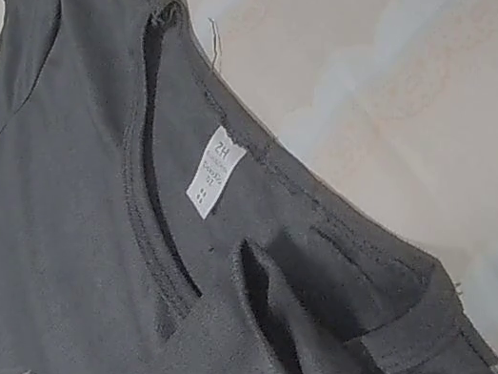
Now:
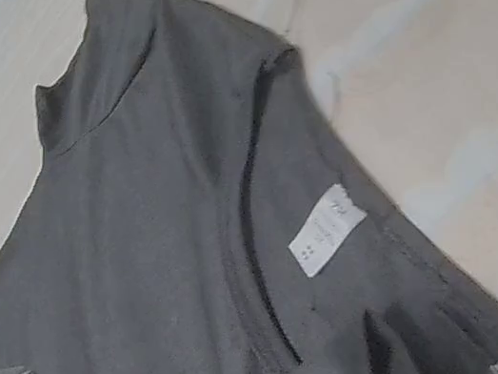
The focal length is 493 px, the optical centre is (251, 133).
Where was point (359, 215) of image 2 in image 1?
[240, 152]
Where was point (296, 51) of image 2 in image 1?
[181, 4]
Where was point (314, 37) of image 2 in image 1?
out of view
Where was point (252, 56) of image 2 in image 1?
[142, 15]
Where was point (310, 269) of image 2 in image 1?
[204, 210]
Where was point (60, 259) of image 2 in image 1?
[2, 240]
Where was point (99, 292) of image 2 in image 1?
[36, 264]
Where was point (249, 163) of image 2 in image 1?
[148, 118]
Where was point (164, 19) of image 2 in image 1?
out of view
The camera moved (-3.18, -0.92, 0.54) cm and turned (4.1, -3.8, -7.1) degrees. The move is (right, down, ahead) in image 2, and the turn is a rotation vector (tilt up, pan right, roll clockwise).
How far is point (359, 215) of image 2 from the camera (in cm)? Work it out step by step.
Match in image 1: (240, 152)
Lens distortion: small
With the camera's turn undone = (240, 152) rotated by (-4.1, 3.8, 7.1) degrees = (268, 188)
Disparity in x = 268 - 359 = -91 px
Pixels from centre = 268 - 251 = 17 px
Depth = (focal length * move right - pixels from centre * move ahead) / disparity = (493 * (-3.18) - 17 * 0.54) / (-91) = (-1567.74 - 9.18) / (-91) = -1576.92 / (-91) = 17.3 cm
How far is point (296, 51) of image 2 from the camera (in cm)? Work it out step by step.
Match in image 1: (181, 4)
Lens distortion: small
With the camera's turn undone = (181, 4) rotated by (-4.1, 3.8, 7.1) degrees = (229, 36)
Disparity in x = 229 - 296 = -67 px
Pixels from centre = 229 - 251 = -22 px
Depth = (focal length * move right - pixels from centre * move ahead) / disparity = (493 * (-3.18) - (-22) * 0.54) / (-67) = (-1567.74 - (-11.88)) / (-67) = -1555.86 / (-67) = 23.2 cm
